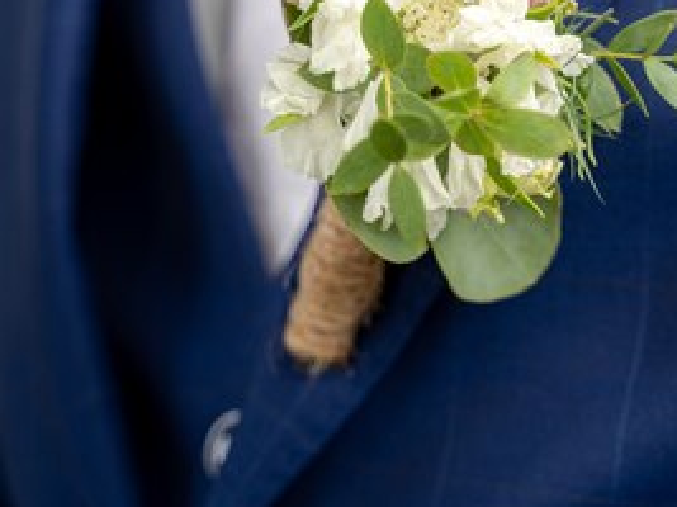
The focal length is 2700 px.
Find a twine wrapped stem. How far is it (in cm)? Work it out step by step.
Position in the image: (333, 292)
Opposite edges: (318, 371), (328, 196)
Size in pixels = √((328 - 318)² + (371 - 196)²) = 175 px
True size ≈ 3.8 cm
Distance from the camera = focal length × true size / size in pixels = 2700 × 3.8 / 175 = 58.6 cm
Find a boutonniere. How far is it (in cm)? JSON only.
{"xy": [467, 16], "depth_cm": 48.9}
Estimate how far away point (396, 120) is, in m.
0.48
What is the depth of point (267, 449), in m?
0.62
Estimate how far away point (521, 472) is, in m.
0.62
